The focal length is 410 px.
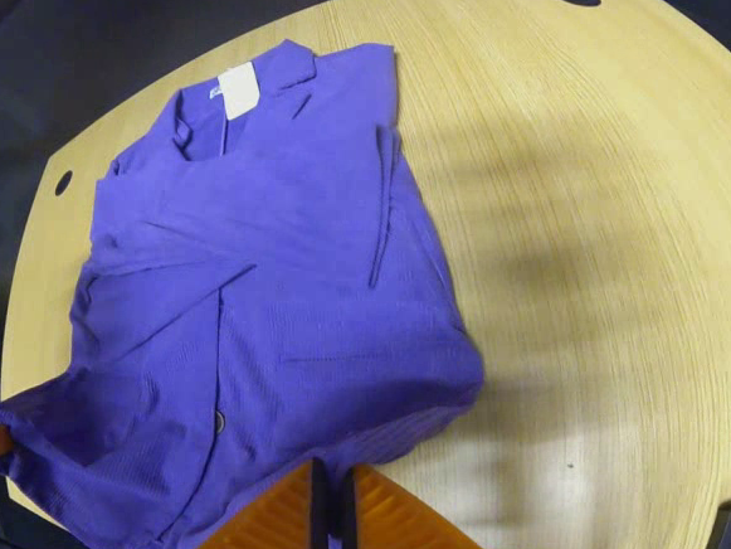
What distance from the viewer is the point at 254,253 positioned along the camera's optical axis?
0.292 m

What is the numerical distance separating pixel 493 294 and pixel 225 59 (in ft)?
1.669

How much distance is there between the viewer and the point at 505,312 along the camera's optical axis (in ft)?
0.795

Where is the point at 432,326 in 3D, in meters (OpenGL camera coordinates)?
(0.041, -0.036, -0.245)

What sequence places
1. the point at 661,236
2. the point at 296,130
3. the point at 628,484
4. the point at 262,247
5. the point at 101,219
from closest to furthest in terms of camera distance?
the point at 628,484, the point at 661,236, the point at 262,247, the point at 296,130, the point at 101,219

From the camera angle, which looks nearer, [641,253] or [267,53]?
[641,253]

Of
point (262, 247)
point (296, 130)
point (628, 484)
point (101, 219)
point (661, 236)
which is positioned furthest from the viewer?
point (101, 219)

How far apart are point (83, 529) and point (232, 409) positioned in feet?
0.595

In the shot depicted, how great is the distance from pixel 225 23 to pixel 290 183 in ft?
1.249

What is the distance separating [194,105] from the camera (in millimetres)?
432

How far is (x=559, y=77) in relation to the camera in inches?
11.28

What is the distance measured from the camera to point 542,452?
203 millimetres

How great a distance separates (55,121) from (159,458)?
2.217 ft

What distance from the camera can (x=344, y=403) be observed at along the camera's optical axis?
245mm

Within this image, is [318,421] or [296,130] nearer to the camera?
[318,421]

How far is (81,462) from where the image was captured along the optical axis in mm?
230

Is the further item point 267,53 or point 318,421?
point 267,53

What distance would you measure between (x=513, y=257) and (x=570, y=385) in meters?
0.098

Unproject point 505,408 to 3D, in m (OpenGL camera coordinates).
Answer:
(0.086, -0.089, -0.221)

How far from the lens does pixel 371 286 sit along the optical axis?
0.264 metres

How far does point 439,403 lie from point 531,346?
0.224 feet

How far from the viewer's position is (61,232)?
1.575 ft

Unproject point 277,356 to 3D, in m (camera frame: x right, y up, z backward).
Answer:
(-0.060, -0.064, -0.269)
